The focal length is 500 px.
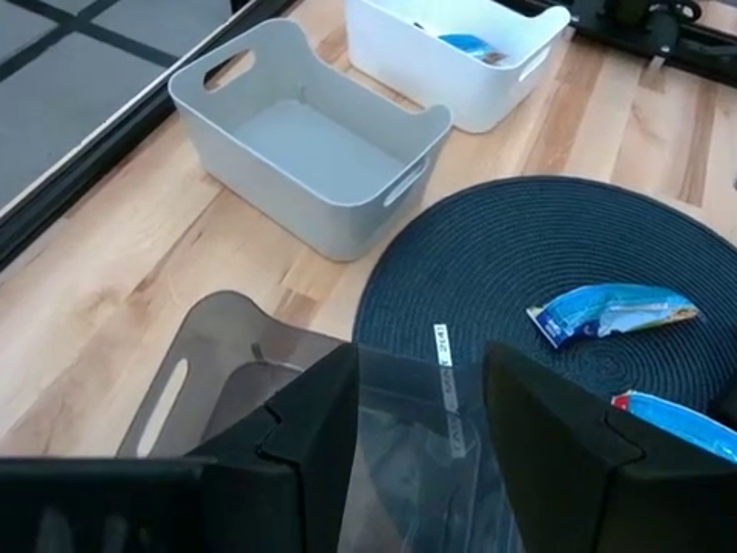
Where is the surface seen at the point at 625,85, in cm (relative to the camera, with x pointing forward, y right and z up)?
(55.2, 29.0, 21.6)

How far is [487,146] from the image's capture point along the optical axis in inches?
19.07

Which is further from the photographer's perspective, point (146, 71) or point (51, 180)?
point (146, 71)

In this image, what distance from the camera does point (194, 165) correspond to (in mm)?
447

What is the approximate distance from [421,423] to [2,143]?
1.751 meters

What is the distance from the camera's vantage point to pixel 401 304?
1.259 feet

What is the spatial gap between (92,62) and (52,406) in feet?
6.005

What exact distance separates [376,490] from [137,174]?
33.0cm

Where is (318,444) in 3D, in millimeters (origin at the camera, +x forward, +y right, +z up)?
(67, -7, -23)

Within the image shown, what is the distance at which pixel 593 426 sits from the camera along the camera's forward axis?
6.7 cm

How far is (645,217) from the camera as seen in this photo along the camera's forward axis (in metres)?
0.448

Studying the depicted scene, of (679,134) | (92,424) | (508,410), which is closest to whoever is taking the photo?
(508,410)

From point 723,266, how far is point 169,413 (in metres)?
0.464

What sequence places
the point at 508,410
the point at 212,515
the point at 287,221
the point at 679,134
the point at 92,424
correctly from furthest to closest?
the point at 679,134, the point at 287,221, the point at 92,424, the point at 508,410, the point at 212,515

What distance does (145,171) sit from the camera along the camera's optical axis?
1.444 feet

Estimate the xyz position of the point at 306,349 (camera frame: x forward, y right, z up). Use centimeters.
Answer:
(36.1, -4.5, -5.3)

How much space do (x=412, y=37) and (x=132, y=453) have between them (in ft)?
1.328

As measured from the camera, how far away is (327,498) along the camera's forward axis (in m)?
0.074

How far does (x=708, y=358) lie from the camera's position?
0.376m

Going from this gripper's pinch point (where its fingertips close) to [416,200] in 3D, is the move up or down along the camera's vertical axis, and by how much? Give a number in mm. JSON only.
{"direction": "up", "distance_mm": 86}

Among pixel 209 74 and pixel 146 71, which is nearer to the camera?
pixel 209 74

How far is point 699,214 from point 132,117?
532 mm

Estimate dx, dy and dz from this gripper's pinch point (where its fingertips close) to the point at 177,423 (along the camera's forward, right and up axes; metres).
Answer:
(0.218, -0.138, -0.076)

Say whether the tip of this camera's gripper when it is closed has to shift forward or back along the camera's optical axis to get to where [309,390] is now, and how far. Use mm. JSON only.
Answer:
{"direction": "back", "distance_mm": 29}

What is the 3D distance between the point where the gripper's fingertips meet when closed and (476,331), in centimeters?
27.7

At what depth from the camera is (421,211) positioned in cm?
43.6

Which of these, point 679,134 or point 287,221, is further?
point 679,134
